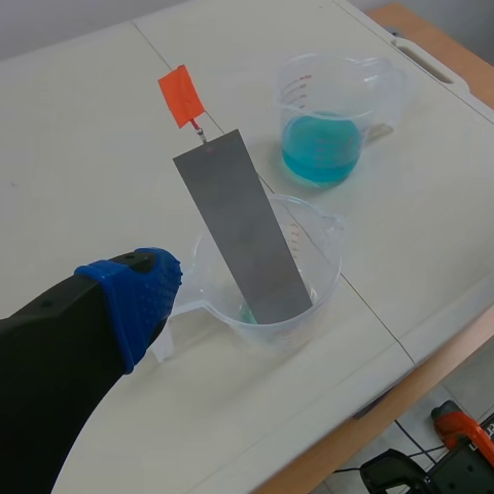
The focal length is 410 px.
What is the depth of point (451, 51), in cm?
88.2
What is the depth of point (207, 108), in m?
0.45
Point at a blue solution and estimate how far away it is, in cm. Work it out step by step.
Position in the image: (322, 148)
Edges: (282, 146), (360, 154)
Size in the image = sqrt((360 - 282)^2 + (154 - 146)^2) = 78 px
Real size ≈ 7.4 cm
Depth = focal length * real size / size in the image = 410 * 7.4 / 78 = 38.9 cm
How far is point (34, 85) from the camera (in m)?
0.46
